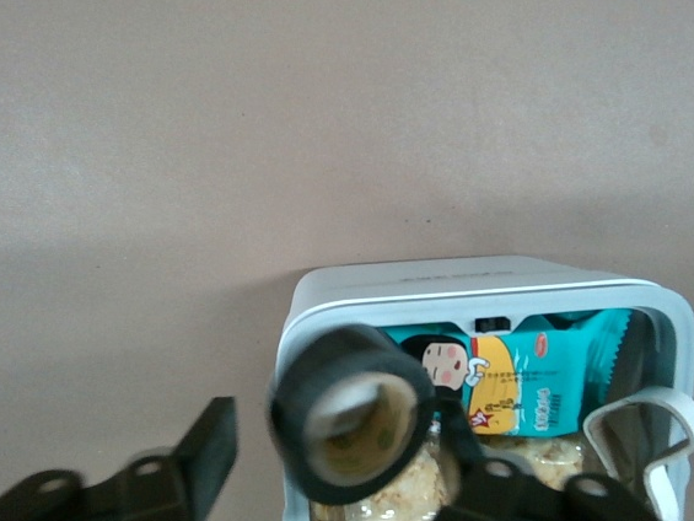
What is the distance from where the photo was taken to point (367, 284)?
200 mm

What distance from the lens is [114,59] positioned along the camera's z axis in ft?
0.815

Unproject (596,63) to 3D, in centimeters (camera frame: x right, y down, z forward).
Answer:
(14.5, -11.4, 26.8)

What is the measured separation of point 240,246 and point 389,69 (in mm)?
128

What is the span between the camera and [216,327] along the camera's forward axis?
27.1 centimetres

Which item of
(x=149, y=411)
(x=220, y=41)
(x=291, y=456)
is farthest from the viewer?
(x=149, y=411)

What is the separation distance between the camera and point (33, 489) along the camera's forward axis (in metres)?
0.104

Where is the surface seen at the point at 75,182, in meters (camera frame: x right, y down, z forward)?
(-0.143, -0.041, 0.255)

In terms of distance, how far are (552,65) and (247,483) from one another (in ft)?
0.990

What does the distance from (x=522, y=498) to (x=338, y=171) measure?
0.196 m

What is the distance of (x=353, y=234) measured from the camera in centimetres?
27.0

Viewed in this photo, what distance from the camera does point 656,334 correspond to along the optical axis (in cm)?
16.5

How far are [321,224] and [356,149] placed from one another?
46 mm

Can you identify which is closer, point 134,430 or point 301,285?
point 301,285

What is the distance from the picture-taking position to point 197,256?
0.869 feet

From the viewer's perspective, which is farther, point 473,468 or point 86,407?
point 86,407

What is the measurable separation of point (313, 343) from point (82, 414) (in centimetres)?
19.3

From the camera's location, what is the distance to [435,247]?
0.901ft

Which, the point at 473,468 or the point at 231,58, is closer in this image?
the point at 473,468

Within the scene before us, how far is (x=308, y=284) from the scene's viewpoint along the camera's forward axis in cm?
23.9

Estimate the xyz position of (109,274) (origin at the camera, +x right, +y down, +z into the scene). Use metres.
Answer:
(-0.129, 0.008, 0.263)

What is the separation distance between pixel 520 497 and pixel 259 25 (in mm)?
245

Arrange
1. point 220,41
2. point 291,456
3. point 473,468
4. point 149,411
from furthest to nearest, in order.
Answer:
point 149,411
point 220,41
point 291,456
point 473,468
